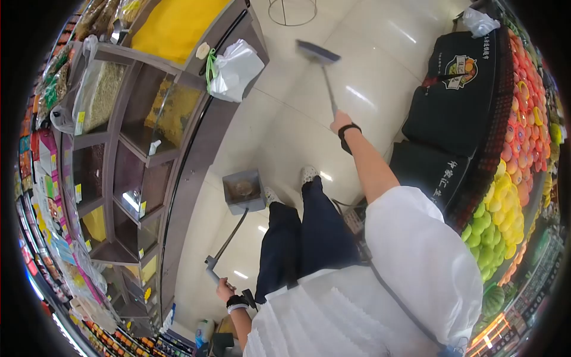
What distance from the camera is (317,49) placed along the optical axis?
1.050 metres

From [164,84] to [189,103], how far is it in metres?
0.237

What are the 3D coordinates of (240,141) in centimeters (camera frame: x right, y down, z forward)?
(-37.4, -29.6, 120.8)

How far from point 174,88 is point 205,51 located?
15.63 inches

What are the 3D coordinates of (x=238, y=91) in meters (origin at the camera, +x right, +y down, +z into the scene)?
(-0.237, -0.395, 0.675)

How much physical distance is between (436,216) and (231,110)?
3.960 feet

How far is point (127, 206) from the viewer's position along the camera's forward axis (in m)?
0.573

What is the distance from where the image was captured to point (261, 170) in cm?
127.5

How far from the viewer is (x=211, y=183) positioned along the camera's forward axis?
1.243 m

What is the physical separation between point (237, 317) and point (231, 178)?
899mm

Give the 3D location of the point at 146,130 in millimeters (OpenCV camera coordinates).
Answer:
(-776, -284, 691)

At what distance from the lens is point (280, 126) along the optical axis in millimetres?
1237

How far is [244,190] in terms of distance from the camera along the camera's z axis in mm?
1217

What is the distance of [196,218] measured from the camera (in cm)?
132.3

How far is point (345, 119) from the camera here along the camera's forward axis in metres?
0.510

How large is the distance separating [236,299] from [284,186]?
0.916 meters

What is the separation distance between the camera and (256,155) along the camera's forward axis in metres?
1.258
